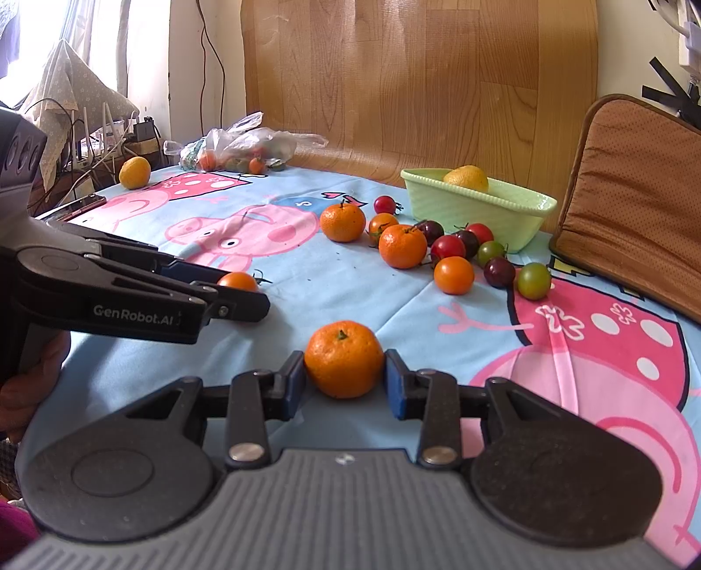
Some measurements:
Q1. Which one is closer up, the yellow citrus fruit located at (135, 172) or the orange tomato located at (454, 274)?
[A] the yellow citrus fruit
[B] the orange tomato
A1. [B] the orange tomato

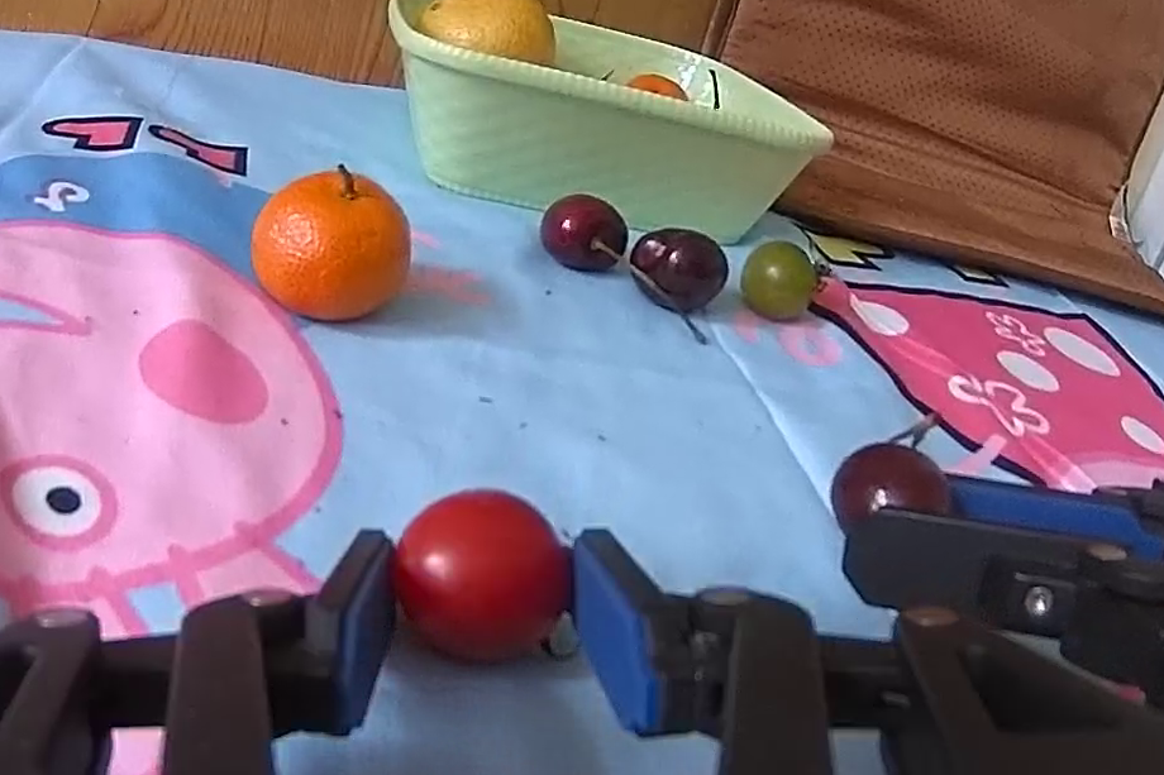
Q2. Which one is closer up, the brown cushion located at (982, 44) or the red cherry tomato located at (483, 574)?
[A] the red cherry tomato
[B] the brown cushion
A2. [A] the red cherry tomato

